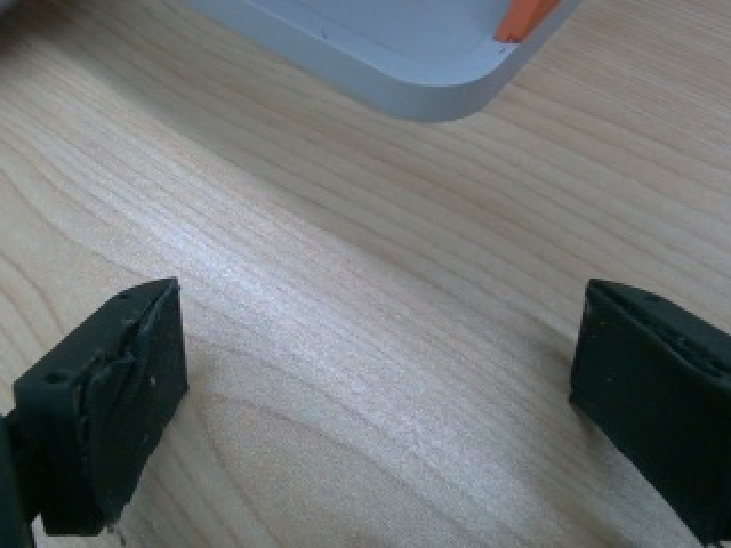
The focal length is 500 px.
Compared with point (544, 387), is point (416, 167) farther from the camera?
Options: Yes | No
=> Yes
Point (464, 243) and point (149, 300): which one is nearer to the camera?
Options: point (149, 300) | point (464, 243)
=> point (149, 300)
Range to point (206, 170)?
Options: 0.084m | 0.190m | 0.285m | 0.126m
=> 0.126m
